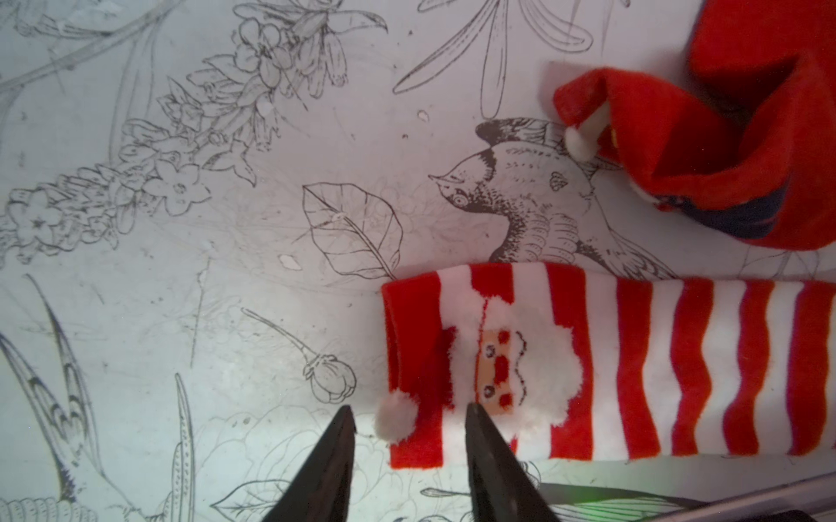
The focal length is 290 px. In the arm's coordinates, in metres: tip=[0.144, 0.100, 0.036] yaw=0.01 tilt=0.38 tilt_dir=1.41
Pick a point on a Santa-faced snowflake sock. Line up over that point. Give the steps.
Santa-faced snowflake sock: at (608, 368)
Spot straight below the gripper: (409, 393)
Error right in the image ≈ 0.088 m
Error up in the image ≈ 0.002 m
Image right, in the arm's axes = (cos(yaw), sin(yaw)) = (cos(0.01), sin(0.01)) = (1.000, 0.010)
Image up, in the arm's axes = (-sin(yaw), cos(yaw)) = (-0.010, 1.000)
Move = error right · image right + error up · image up = 0.088 · (1.000, 0.010) + 0.002 · (-0.010, 1.000) = (0.088, 0.003) m
Goal = tip + move = (0.144, 0.100) + (0.088, 0.003) = (0.232, 0.103) m
Length of the move = √(0.088² + 0.003²) = 0.088 m
Lined up before the move (within 0.02 m)? 0.088 ≥ 0.02, so no
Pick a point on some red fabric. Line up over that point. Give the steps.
Red fabric: at (701, 142)
Spot straight below the gripper: (409, 393)
Error right in the image ≈ 0.098 m
Error up in the image ≈ 0.086 m
Image right, in the arm's axes = (cos(yaw), sin(yaw)) = (cos(0.01), sin(0.01)) = (1.000, 0.010)
Image up, in the arm's axes = (-sin(yaw), cos(yaw)) = (-0.010, 1.000)
Move = error right · image right + error up · image up = 0.098 · (1.000, 0.010) + 0.086 · (-0.010, 1.000) = (0.097, 0.087) m
Goal = tip + move = (0.144, 0.100) + (0.097, 0.087) = (0.241, 0.187) m
Length of the move = √(0.097² + 0.087²) = 0.130 m
Lined up before the move (within 0.02 m)? 0.130 ≥ 0.02, so no
